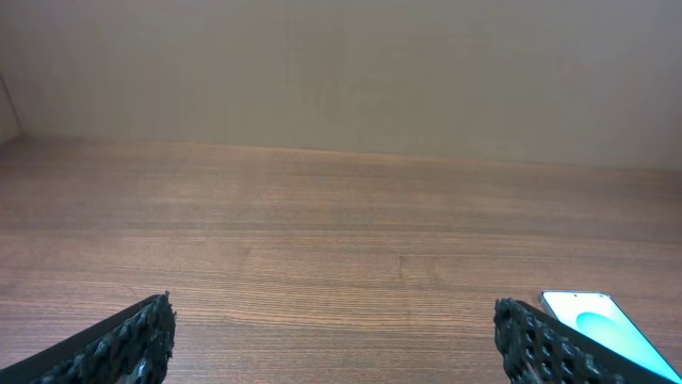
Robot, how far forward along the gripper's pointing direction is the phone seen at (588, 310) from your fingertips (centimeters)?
17.1cm.
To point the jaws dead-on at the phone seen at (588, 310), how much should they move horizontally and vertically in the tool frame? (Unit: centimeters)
23.4cm right, 17.0cm down.
